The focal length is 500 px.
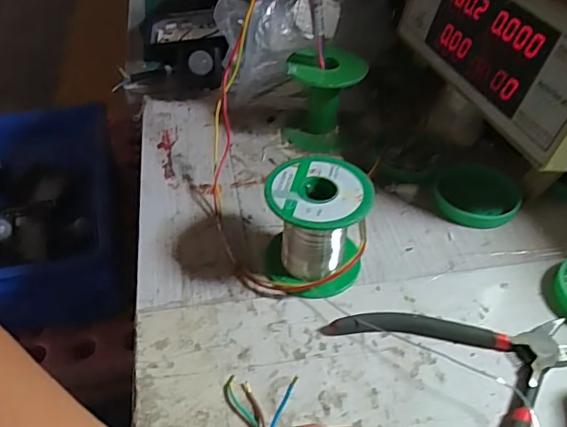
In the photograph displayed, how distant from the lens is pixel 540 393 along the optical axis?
0.295 metres

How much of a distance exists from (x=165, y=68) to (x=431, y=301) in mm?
375

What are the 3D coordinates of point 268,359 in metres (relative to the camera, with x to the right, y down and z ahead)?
(-0.009, 0.092, 0.312)

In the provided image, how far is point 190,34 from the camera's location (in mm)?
564

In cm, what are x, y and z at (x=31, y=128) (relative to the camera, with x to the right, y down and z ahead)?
(-38.8, -13.1, 76.3)

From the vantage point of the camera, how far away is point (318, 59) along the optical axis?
432mm

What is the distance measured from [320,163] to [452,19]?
0.596 ft

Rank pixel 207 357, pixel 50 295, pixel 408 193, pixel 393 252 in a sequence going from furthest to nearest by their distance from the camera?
1. pixel 50 295
2. pixel 408 193
3. pixel 393 252
4. pixel 207 357

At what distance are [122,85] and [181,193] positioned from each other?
0.575ft

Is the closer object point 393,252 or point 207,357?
point 207,357

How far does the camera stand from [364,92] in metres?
0.530

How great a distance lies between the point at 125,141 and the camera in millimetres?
922

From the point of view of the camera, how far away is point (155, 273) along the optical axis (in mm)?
359

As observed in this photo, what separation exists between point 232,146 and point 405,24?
0.652 ft

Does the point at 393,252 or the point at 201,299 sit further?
the point at 393,252

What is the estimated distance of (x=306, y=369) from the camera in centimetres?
30.8

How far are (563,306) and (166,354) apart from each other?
26.4 centimetres

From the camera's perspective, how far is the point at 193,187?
42.9cm

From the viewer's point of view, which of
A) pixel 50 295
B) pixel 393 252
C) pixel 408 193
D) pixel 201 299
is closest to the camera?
pixel 201 299

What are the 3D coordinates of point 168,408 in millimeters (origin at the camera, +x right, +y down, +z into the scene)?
(-67, 114, 287)

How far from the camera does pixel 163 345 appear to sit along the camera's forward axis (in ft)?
1.041

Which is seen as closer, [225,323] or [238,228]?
[225,323]

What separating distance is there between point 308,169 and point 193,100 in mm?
235
